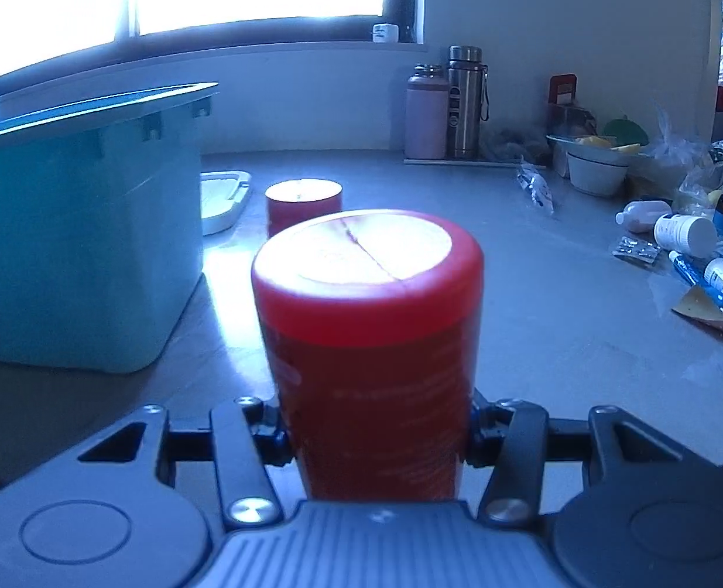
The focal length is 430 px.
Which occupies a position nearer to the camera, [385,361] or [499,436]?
[385,361]

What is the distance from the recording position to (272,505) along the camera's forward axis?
0.06 meters

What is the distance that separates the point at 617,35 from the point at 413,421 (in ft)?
3.58

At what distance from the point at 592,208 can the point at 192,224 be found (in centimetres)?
55.1

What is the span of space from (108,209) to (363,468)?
20.6 cm

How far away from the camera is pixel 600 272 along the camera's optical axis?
1.342 ft

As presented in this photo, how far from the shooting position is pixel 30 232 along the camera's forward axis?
20.3 cm

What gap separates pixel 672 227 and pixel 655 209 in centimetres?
8.8

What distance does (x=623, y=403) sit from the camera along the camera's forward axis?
24.4cm

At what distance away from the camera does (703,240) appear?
376 millimetres

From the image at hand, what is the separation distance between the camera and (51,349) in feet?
0.83

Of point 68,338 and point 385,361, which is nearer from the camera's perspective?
point 385,361

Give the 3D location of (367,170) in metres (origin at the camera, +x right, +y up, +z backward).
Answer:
(0.009, 0.218, -0.756)

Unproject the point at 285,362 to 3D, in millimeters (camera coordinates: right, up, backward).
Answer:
(-13, -12, -74)

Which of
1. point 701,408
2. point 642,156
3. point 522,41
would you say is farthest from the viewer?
point 522,41

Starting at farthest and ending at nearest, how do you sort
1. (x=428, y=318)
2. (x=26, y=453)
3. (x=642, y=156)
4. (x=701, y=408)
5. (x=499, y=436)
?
(x=642, y=156)
(x=701, y=408)
(x=26, y=453)
(x=499, y=436)
(x=428, y=318)

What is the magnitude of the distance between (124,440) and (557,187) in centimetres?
75.6

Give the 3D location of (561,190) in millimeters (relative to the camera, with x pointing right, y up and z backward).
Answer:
(337, 174, -671)

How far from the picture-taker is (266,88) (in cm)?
85.4

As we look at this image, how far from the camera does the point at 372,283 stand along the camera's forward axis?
2.60 inches

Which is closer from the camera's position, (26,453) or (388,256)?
(388,256)

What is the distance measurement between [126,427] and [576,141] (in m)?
0.76

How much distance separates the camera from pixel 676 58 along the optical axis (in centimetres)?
77.5
